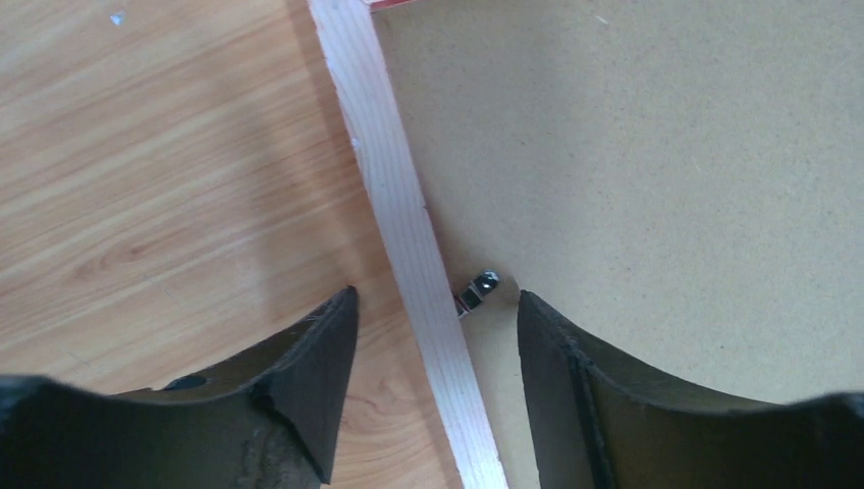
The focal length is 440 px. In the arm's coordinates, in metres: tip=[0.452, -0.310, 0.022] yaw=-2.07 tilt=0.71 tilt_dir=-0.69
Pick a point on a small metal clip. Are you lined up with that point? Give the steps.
Small metal clip: at (469, 297)
Spot straight below the gripper: (435, 299)
Gap right in the picture ≈ 0.011 m
Gap up in the picture ≈ 0.000 m
Picture right, in the arm's axes = (cos(yaw), sin(yaw)) = (cos(-2.07), sin(-2.07)) = (-0.479, -0.878)
Picture up, in the arm's axes = (-sin(yaw), cos(yaw)) = (0.878, -0.479)
Move = gap right × picture right + gap up × picture up = 0.011 × (-0.479, -0.878) + 0.000 × (0.878, -0.479) = (-0.005, -0.010) m
Goal = tip + move = (0.452, -0.310) + (-0.005, -0.010) = (0.447, -0.320) m
Length of the move = √((-0.005)² + (-0.010)²) = 0.011 m
Lined up (within 0.02 m)? 0.011 < 0.02, so yes
